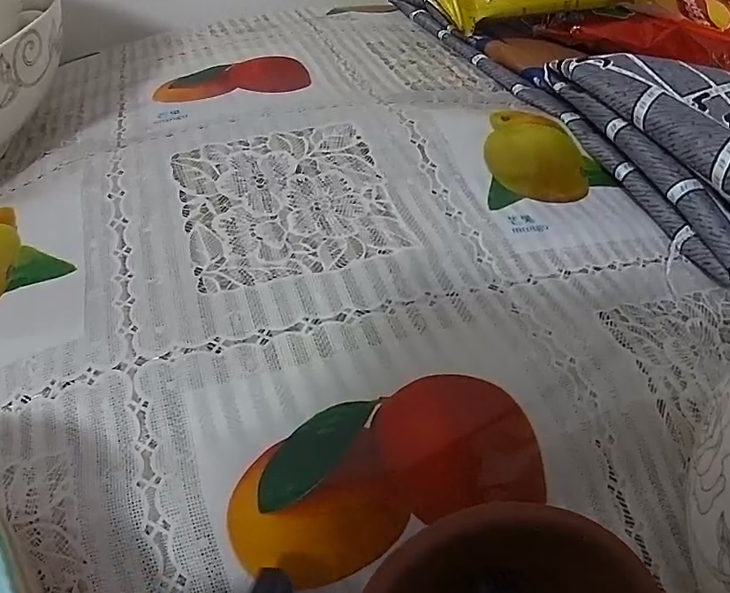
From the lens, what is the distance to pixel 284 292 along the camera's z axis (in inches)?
6.82

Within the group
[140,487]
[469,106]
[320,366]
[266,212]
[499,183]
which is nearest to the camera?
[140,487]

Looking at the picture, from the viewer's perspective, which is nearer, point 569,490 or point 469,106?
point 569,490

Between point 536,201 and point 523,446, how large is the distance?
11.7 centimetres

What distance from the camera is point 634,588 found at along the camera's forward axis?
89mm

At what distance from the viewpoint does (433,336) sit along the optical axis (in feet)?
0.542

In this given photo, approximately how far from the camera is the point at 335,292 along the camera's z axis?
0.174 meters

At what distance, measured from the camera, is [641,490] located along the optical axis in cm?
13.5

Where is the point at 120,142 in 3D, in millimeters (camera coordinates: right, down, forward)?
(-112, -78, 231)

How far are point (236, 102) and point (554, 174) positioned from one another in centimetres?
15.5

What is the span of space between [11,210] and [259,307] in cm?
12.9

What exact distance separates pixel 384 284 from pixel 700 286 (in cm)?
13.0

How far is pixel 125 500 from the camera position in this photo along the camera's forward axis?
124mm

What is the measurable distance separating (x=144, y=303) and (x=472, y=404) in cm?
10.7

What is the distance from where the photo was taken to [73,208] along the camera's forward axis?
19.7 cm

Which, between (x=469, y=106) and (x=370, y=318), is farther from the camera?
(x=469, y=106)

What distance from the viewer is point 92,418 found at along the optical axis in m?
0.139

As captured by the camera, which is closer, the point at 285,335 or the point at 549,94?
the point at 285,335

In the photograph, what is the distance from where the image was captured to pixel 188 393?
146mm

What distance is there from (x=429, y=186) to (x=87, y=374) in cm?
14.3

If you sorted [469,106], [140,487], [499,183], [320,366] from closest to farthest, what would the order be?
[140,487] < [320,366] < [499,183] < [469,106]

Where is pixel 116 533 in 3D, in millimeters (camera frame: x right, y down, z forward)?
(-64, 56, 118)

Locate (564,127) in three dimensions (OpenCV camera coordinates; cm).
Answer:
(9.6, -9.0, 25.3)
